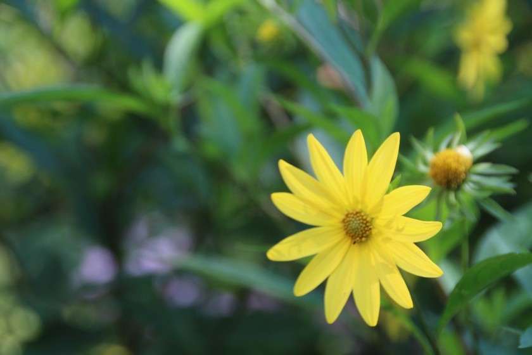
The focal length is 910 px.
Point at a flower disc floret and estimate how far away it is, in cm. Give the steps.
Location: (451, 167)
Edge pixels: (435, 182), (468, 150)
Size in the image = √((468 − 435)² + (182 − 150)²) = 46 px
Real size ≈ 1.6 cm
Distance = focal length × real size ÷ size in the image = 910 × 1.6 ÷ 46 = 31.7 cm
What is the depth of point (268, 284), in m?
0.419
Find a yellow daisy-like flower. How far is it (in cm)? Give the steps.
Location: (354, 227)
Edge pixels: (312, 135), (375, 324)
Size in the image = √((375 − 312)² + (324 − 135)²) = 199 px
Real size ≈ 6.6 cm
Distance = focal length × real size ÷ size in the image = 910 × 6.6 ÷ 199 = 30.2 cm
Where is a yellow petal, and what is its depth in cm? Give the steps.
Location: (367, 284)
Edge pixels: (362, 243), (370, 326)
Size in the image = √((370 − 362)² + (326 − 243)²) = 83 px
Real size ≈ 2.7 cm
Distance = focal length × real size ÷ size in the image = 910 × 2.7 ÷ 83 = 29.6 cm
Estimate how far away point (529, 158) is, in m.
0.512
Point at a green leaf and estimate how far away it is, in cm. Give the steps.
Location: (247, 278)
Edge pixels: (177, 259), (321, 301)
Size in the image = √((321 − 177)² + (301 − 259)²) = 150 px
Real size ≈ 7.0 cm
Distance = focal length × real size ÷ size in the image = 910 × 7.0 ÷ 150 = 42.5 cm
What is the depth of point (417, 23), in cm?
55.9
